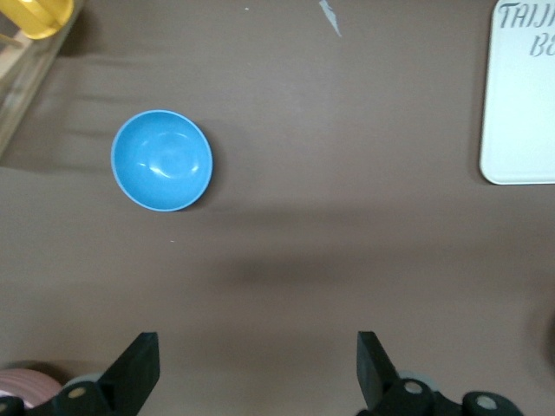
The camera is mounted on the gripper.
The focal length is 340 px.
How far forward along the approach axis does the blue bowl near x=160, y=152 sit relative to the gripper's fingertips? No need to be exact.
33 cm
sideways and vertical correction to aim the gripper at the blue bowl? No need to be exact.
16 cm left, then 12 cm up
